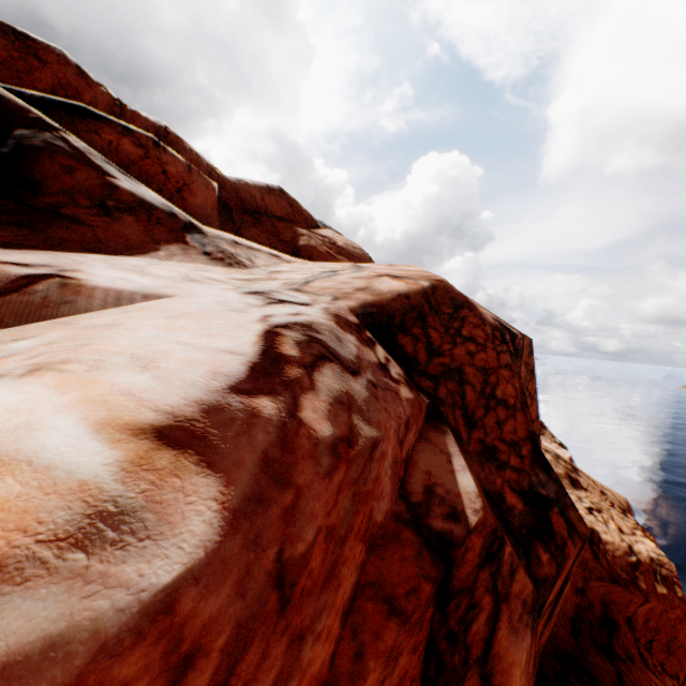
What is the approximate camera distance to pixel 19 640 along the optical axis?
1062mm

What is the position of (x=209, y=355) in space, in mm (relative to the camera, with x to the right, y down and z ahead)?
(-1153, 106, 2963)

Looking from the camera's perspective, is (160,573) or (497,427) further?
(497,427)

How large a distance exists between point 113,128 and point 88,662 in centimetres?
1425

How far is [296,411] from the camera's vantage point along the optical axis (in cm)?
259

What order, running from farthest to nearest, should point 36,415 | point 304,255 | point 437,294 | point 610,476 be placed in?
1. point 610,476
2. point 304,255
3. point 437,294
4. point 36,415

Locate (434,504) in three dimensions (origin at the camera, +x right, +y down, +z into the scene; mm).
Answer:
(1021, 1797, 3820)

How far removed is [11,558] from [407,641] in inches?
120

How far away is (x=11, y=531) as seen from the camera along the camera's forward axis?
1277 mm

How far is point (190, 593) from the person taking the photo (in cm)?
135

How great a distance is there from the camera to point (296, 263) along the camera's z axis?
412 inches

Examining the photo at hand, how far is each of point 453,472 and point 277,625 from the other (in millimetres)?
2914

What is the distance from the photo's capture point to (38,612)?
44.0 inches

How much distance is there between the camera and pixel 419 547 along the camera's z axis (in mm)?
3395

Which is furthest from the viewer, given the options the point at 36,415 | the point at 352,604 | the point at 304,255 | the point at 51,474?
the point at 304,255

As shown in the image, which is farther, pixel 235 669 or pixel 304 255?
pixel 304 255

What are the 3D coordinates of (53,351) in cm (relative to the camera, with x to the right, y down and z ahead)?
(-243, 7, 288)

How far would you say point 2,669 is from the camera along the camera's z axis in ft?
3.34

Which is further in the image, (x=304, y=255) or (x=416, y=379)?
(x=304, y=255)

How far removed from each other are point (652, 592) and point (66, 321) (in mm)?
15586

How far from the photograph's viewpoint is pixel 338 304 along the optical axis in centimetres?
582

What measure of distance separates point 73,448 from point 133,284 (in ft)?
13.7

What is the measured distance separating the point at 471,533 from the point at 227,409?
2.99 m
